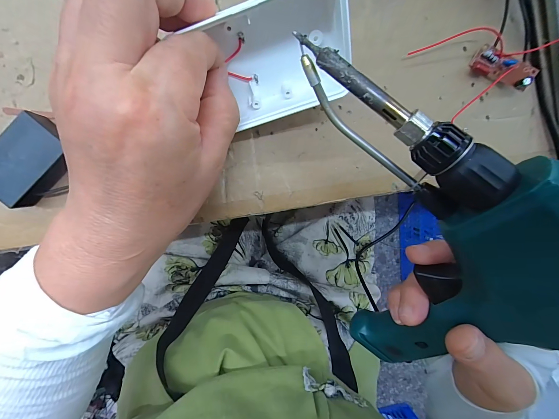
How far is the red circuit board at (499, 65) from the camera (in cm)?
18.5
